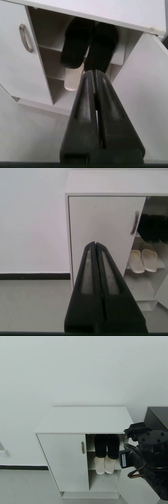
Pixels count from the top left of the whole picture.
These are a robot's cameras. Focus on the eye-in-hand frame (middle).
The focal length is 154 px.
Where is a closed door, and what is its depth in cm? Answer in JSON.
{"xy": [102, 233], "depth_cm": 52.5}
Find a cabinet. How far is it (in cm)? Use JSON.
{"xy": [143, 182], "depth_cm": 50.2}
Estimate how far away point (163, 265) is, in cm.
77.3
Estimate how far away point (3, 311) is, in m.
0.936
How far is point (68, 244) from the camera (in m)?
0.542
